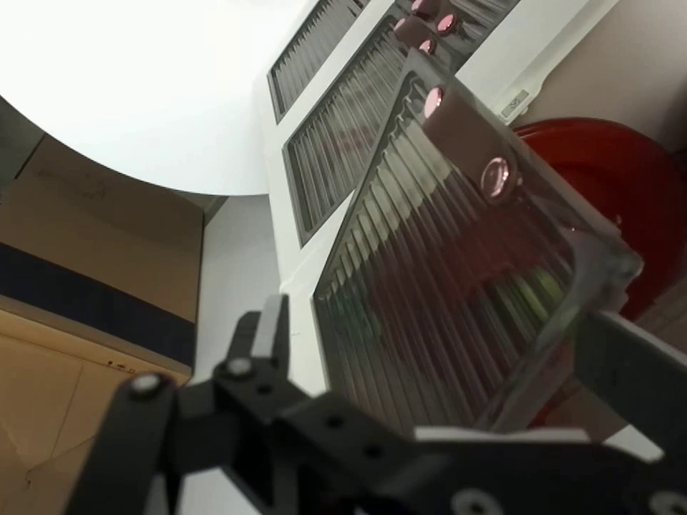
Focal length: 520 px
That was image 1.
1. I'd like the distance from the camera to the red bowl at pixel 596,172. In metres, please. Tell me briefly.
0.377 metres, roughly.
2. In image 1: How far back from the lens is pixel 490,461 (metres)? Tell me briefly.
I'd estimate 0.091 metres.
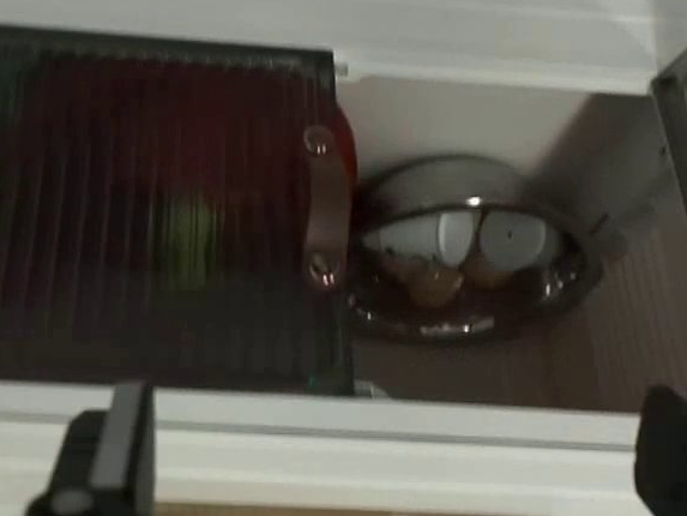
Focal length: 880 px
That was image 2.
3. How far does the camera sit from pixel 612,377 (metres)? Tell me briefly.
Looks like 0.635 metres.
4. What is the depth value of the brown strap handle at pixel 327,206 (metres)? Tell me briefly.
Close to 0.446 metres.
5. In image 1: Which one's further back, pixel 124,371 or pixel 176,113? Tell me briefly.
Pixel 124,371 is more distant.
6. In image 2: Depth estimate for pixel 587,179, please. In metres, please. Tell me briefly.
0.671 metres or so.
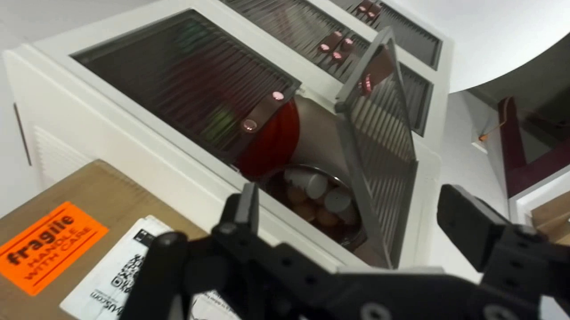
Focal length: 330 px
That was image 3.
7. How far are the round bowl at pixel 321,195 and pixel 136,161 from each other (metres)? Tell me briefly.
The distance is about 0.302 metres.
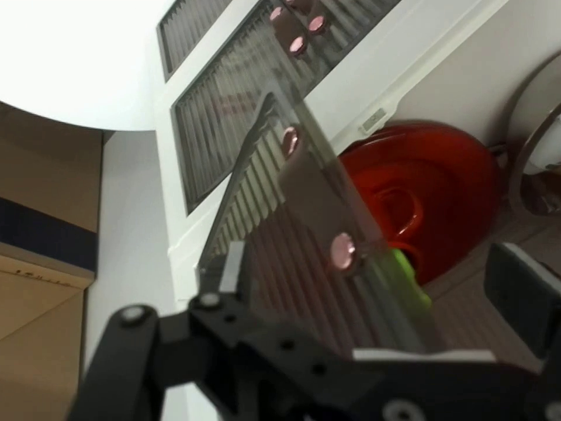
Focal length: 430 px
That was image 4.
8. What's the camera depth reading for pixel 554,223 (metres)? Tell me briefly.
The depth is 0.414 metres.
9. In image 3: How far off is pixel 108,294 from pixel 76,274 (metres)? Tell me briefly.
Straight line: 0.032 metres.
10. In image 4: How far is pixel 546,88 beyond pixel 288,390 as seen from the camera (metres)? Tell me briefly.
I'd say 0.231 metres.
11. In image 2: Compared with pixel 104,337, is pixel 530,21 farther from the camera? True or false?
True.
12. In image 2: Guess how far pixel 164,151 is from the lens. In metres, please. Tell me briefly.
About 0.453 metres from the camera.
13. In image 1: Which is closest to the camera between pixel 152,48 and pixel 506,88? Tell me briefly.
Pixel 506,88 is closer.
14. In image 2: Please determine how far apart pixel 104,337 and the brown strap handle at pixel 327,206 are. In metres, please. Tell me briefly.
Close to 0.130 metres.
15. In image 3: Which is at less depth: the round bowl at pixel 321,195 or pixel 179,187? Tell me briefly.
Should be pixel 179,187.
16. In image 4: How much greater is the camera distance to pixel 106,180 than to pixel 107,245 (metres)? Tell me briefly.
About 0.221 metres further away.
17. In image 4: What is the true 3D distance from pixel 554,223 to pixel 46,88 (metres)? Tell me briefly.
Around 0.836 metres.
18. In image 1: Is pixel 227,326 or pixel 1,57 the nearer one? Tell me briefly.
pixel 1,57
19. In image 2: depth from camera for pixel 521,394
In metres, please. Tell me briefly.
Looks like 0.712 metres.
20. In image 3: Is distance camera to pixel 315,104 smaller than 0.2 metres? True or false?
False.
